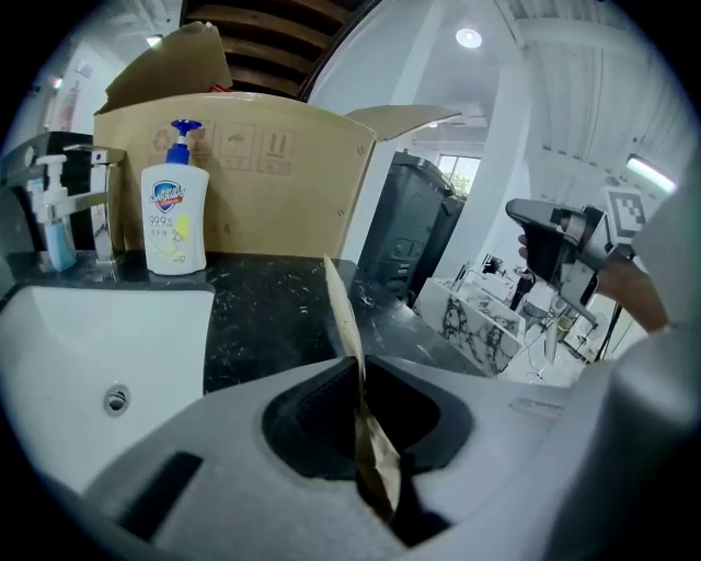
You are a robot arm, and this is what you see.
| pixel (x=311, y=152) depth estimate (inches) | 8.7 |
| estimated depth of pixel (x=486, y=206) (inches) | 34.0 |
| pixel (x=321, y=205) vs pixel (x=423, y=255) closest | pixel (x=321, y=205) |
| pixel (x=423, y=255) to pixel (x=486, y=206) dist (inches) | 23.6 |
| depth to pixel (x=277, y=150) (inches) | 7.8 |
| 3D distance between pixel (x=321, y=205) and pixel (x=277, y=150) (inches) | 4.8 |
| distant one of pixel (x=420, y=368), pixel (x=417, y=153) | pixel (x=417, y=153) |
